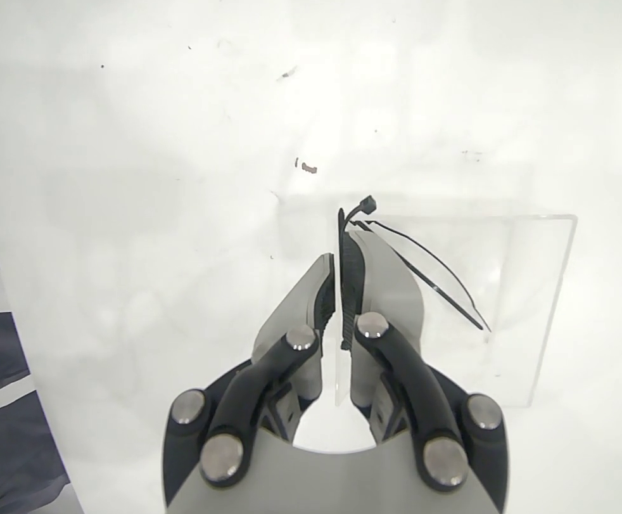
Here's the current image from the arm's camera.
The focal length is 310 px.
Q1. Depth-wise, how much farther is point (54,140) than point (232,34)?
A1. around 0.9 inches

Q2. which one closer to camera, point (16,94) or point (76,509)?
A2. point (16,94)

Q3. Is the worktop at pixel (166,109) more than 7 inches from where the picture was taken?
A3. no

